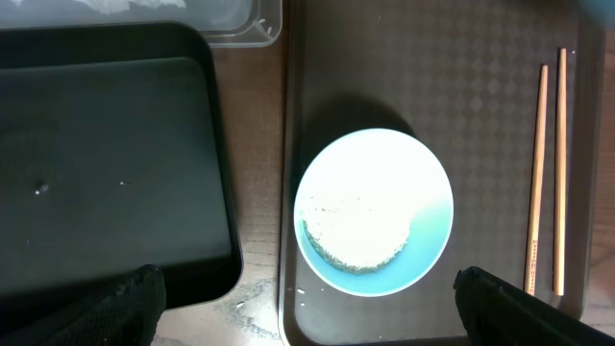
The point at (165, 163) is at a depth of 0.238 m.
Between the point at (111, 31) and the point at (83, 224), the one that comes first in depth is the point at (111, 31).
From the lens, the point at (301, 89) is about 0.256 m away.
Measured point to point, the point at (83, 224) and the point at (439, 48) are 0.324 m apart.
